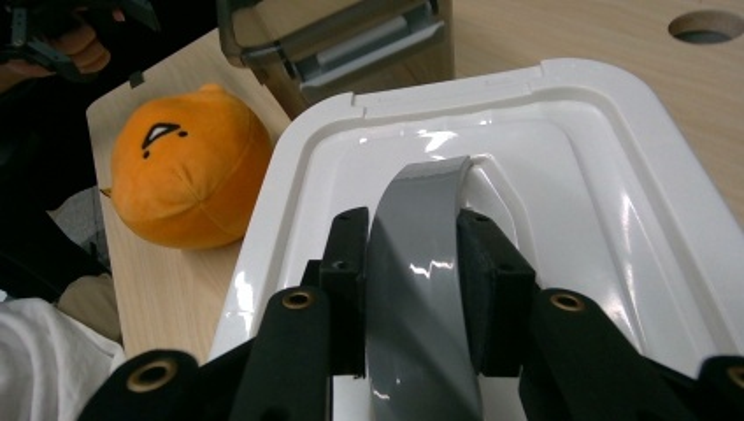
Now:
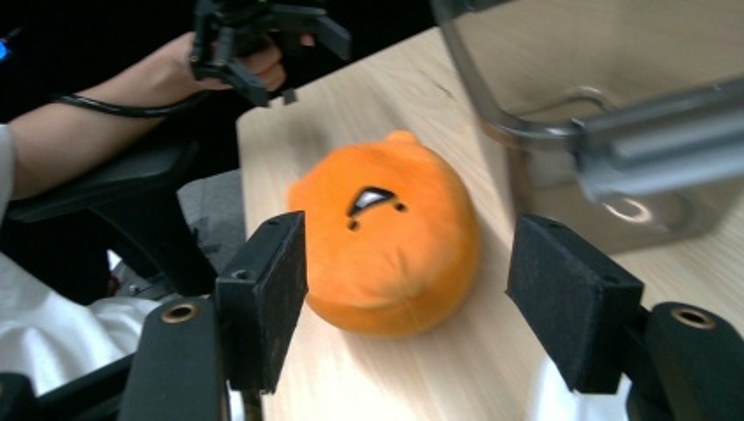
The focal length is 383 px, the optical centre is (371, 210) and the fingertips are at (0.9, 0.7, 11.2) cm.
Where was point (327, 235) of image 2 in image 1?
[128, 168]
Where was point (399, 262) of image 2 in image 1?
[183, 173]
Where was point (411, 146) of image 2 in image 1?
[212, 93]
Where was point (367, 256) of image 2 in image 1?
[158, 175]
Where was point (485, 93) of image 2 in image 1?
[231, 37]
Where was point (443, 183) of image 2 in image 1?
[226, 113]
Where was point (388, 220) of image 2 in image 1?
[172, 144]
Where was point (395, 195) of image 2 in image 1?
[178, 126]
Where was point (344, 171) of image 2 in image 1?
[142, 116]
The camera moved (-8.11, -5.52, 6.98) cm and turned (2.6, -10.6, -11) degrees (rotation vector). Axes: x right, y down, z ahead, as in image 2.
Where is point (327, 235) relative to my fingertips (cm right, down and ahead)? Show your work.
In image 1: (128, 168)
Lens distortion: small
Corrected for the turn = (128, 168) rotated by (-2.6, 10.6, 11) degrees = (228, 154)
Shift in x = 228 - 327 = -99 px
Pixels from centre = 228 - 371 = -143 px
Depth = (focal length · move right - pixels from centre · move ahead) / shift = (383 · (-8.11) - (-143) · 6.98) / (-99) = (-3106.13 - (-998.14)) / (-99) = -2107.99 / (-99) = 21.3 cm
Right of the camera = (x - centre x) · depth / focal length = (327 - 371) · 21.3 / 383 = -2.4 cm
Down from the camera = (y - centre y) · depth / focal length = (235 - 210) · 21.3 / 383 = 1.4 cm
From the fingertips = (right, down, depth) - fingertips = (-2.4, 1.4, 21.3) - (0.9, 0.7, 11.2) = (-3.3, 0.7, 10.1) cm
Between the fingers? no
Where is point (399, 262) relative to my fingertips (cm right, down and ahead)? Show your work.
In image 1: (183, 173)
Lens distortion: small
Corrected for the turn = (183, 173) rotated by (-2.6, 10.6, 11) degrees = (273, 166)
Shift in x = 273 - 399 = -126 px
Pixels from centre = 273 - 371 = -98 px
Depth = (focal length · move right - pixels from centre · move ahead) / shift = (383 · (-8.11) - (-98) · 6.98) / (-126) = (-3106.13 - (-684.04)) / (-126) = -2422.09 / (-126) = 19.2 cm
Right of the camera = (x - centre x) · depth / focal length = (399 - 371) · 19.2 / 383 = 1.4 cm
Down from the camera = (y - centre y) · depth / focal length = (262 - 210) · 19.2 / 383 = 2.6 cm
From the fingertips = (right, down, depth) - fingertips = (1.4, 2.6, 19.2) - (0.9, 0.7, 11.2) = (0.5, 1.9, 8.0) cm
Between the fingers? no
